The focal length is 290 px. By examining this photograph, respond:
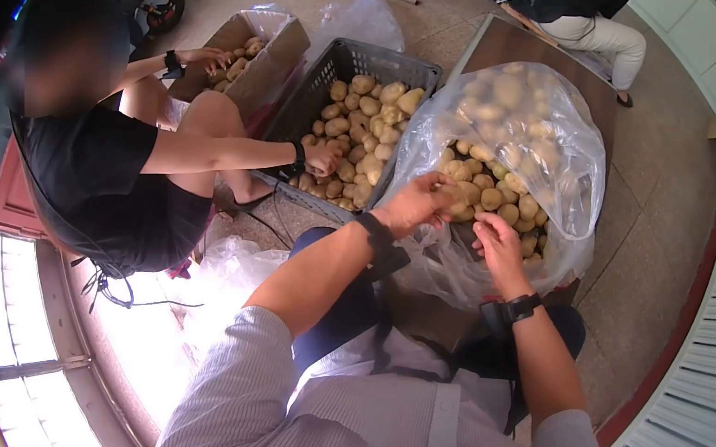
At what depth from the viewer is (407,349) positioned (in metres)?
0.46

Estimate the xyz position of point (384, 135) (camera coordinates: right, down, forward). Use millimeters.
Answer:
(72, -252, 787)

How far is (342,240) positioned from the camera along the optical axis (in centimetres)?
38.5

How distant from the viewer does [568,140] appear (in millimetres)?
443

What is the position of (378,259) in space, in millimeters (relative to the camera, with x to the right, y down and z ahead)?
(32, 55, 434)

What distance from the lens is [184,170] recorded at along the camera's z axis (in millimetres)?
521

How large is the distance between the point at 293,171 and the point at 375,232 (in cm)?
35.4

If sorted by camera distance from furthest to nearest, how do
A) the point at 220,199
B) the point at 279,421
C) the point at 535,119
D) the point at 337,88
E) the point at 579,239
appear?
the point at 220,199, the point at 337,88, the point at 535,119, the point at 579,239, the point at 279,421

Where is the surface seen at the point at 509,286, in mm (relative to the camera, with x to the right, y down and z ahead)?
(238, 97, 399)

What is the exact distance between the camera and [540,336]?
13.35 inches

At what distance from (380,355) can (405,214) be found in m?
0.22

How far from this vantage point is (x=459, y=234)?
2.009ft

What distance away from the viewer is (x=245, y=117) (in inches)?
29.25

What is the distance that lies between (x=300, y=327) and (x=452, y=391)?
0.21 metres

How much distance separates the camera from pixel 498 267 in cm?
41.3

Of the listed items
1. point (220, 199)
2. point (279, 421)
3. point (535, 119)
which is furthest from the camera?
point (220, 199)

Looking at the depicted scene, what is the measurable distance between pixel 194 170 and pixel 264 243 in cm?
46.1

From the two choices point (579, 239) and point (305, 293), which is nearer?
point (305, 293)

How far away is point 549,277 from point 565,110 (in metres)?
0.39

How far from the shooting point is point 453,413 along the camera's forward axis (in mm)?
256

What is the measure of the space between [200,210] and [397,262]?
0.53 m

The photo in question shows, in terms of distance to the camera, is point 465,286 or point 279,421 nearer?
point 279,421
